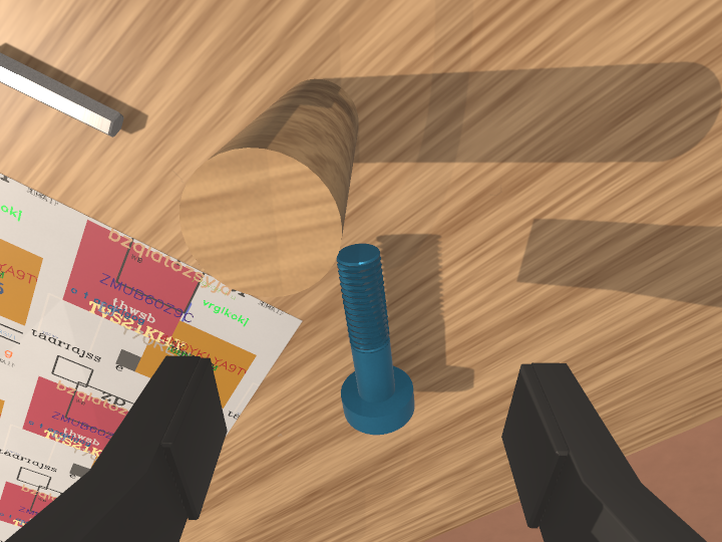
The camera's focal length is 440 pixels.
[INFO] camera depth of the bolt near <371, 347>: 16.5 centimeters
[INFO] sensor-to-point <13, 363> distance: 20.4 centimeters
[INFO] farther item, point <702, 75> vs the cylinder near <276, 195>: Point <702, 75>
